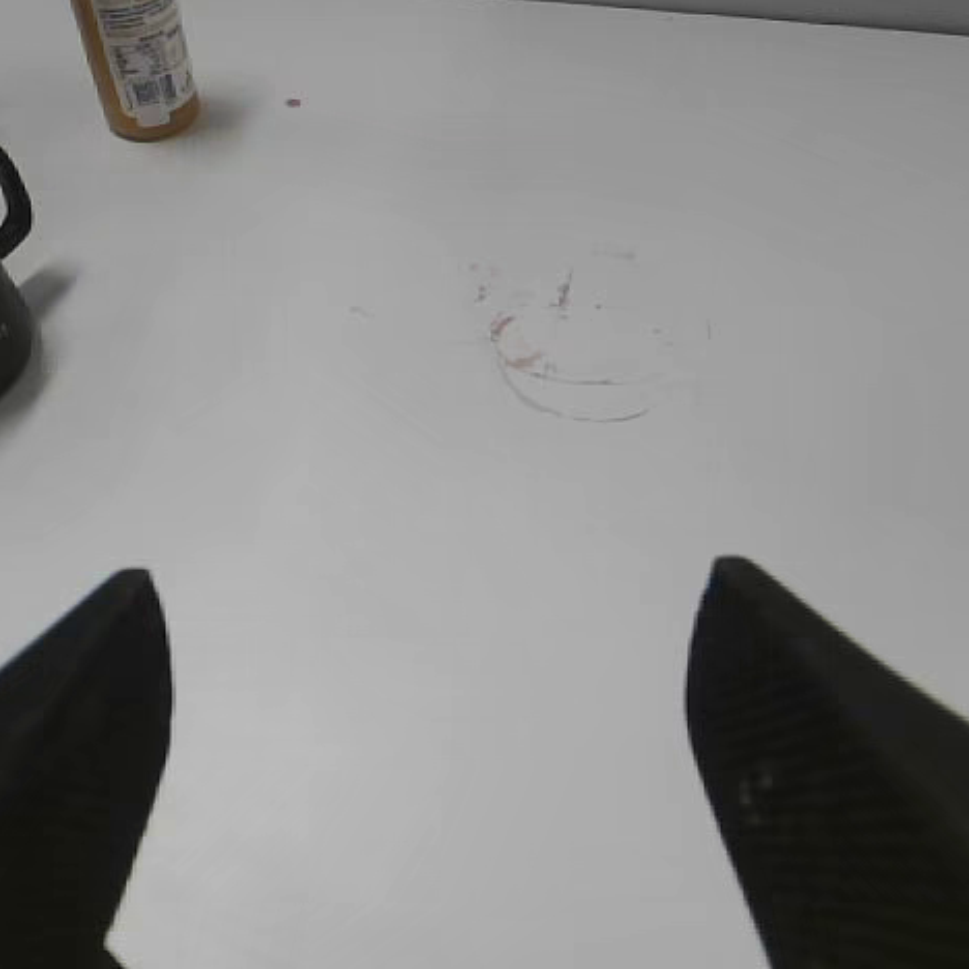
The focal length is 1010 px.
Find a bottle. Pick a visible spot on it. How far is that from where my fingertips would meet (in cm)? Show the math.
Where the fingertips would meet: at (435, 647), depth: about 12.1 cm
Bottle: at (131, 25), depth: about 49.7 cm
Forward = object depth - fingertip depth = 49.7 - 12.1 = 37.6 cm
Right of the fingertips: about -15.1 cm
Down from the fingertips: about -22.4 cm
Straight-line distance = sqrt(forward^2 + right^2 + down^2) = sqrt(37.6^2 + (-15.1)^2 + (-22.4)^2) = 46.3 cm
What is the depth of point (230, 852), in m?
0.310
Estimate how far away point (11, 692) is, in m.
0.089
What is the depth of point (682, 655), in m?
0.348
